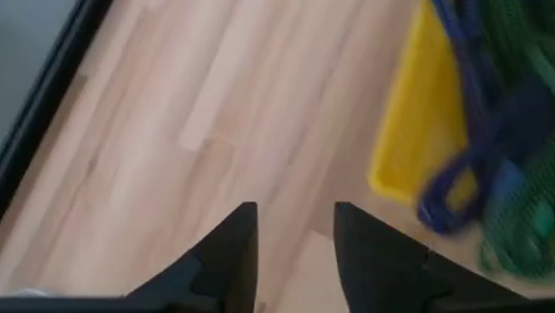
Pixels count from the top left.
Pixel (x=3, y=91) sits 1.73 meters from the camera.
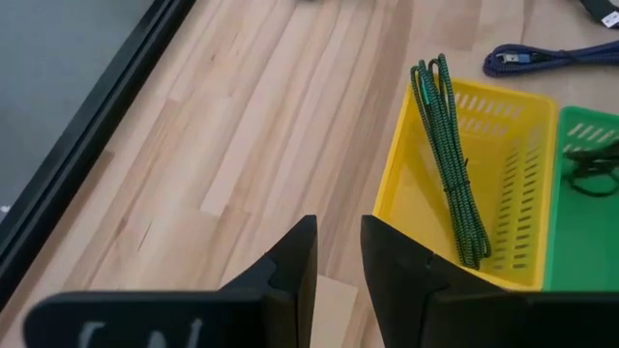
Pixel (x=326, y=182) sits 0.29 meters from the camera.
